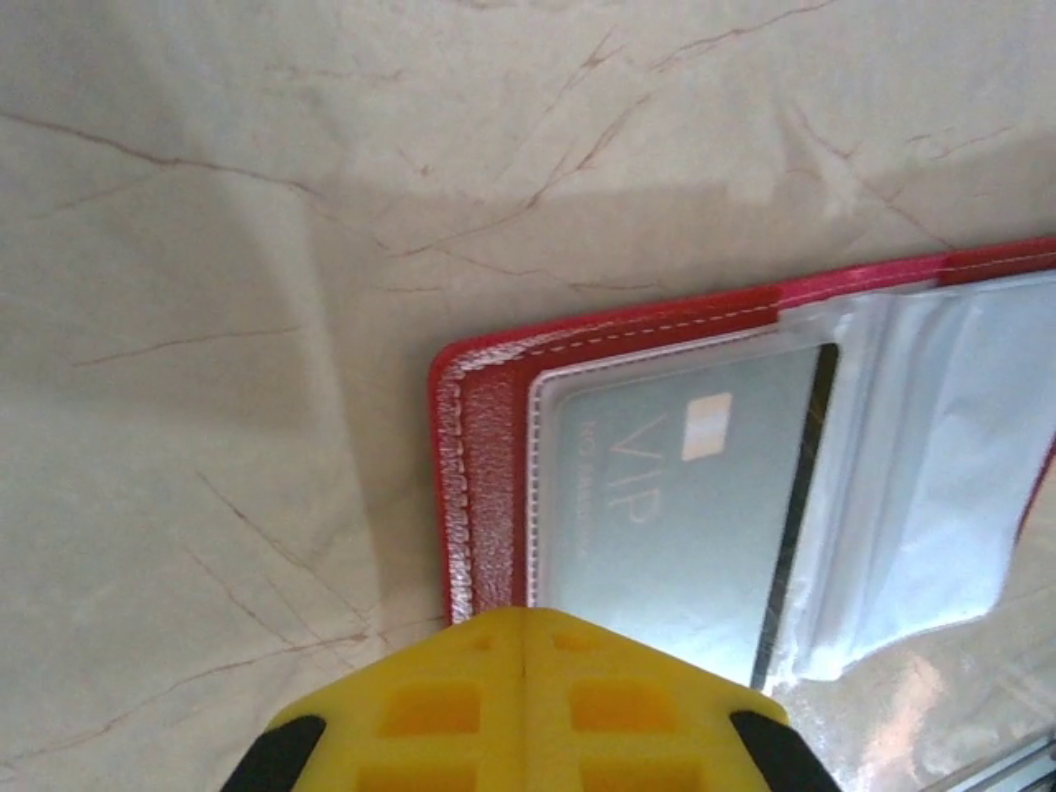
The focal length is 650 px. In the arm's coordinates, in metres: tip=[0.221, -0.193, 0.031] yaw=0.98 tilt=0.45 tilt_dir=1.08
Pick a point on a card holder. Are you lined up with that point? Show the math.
Card holder: at (482, 495)
Where the gripper would land: (490, 592)
Error right in the picture ≈ -0.001 m
Error up in the picture ≈ 0.018 m
Picture right, in the arm's axes = (cos(yaw), sin(yaw)) = (cos(0.98), sin(0.98)) = (0.557, 0.830)
Picture up, in the arm's axes = (-sin(yaw), cos(yaw)) = (-0.830, 0.557)
Move = error right · picture right + error up · picture up = -0.001 · (0.557, 0.830) + 0.018 · (-0.830, 0.557) = (-0.015, 0.009) m
New position = tip + move = (0.221, -0.193) + (-0.015, 0.009) = (0.206, -0.184) m
Distance to move = √((-0.015)² + 0.009²) = 0.017 m
Lined up (within 0.02 m)? 0.017 < 0.02, so yes
